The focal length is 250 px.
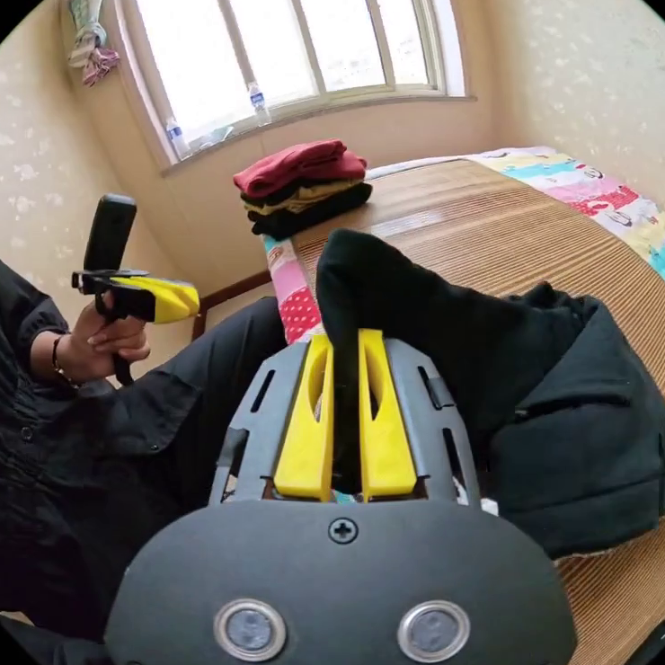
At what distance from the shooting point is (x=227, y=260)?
1481 mm

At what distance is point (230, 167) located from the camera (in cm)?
110.0

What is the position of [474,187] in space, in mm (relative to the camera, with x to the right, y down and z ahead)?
(445, -464, 639)

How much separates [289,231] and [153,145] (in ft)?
3.634

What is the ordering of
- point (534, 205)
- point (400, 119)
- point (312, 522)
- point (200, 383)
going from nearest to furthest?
1. point (312, 522)
2. point (200, 383)
3. point (534, 205)
4. point (400, 119)

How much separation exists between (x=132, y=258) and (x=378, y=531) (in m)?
1.478

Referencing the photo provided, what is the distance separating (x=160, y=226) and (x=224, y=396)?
53.83 inches

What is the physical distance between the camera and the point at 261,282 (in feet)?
5.577

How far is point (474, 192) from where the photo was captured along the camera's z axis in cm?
61.2

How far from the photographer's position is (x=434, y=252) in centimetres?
46.1

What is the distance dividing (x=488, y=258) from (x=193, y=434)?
602 millimetres

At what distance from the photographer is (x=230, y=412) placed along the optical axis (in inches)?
14.93

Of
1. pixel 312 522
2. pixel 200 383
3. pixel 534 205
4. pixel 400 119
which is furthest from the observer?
pixel 400 119

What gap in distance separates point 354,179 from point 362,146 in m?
0.858

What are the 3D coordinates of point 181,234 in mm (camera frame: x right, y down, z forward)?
(-902, -583, 1268)

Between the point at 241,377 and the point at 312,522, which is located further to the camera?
the point at 241,377

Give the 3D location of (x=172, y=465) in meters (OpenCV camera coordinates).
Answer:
(-0.233, 0.189, 0.289)

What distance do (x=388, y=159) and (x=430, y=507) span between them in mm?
1618

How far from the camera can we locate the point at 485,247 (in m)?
0.438

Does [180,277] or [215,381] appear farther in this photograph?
[180,277]

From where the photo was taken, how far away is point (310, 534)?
0.167 ft

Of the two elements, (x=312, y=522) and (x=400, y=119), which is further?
(x=400, y=119)

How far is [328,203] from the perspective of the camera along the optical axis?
0.620 meters
